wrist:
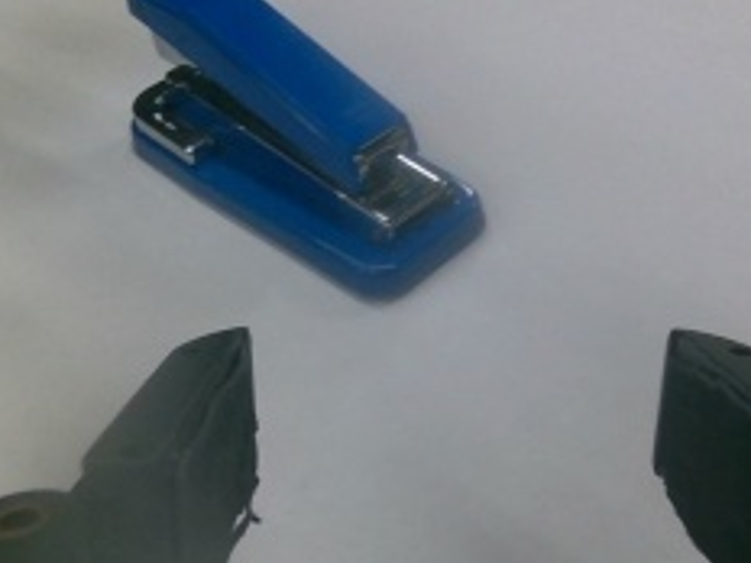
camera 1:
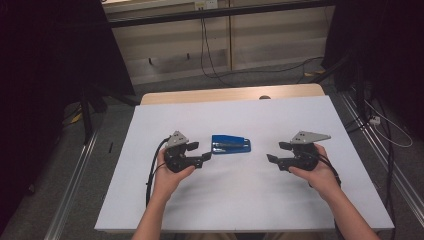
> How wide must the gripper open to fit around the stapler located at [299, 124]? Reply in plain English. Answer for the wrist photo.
6.0 cm, roughly.
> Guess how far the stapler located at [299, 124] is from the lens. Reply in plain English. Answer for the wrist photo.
About 19.3 cm.
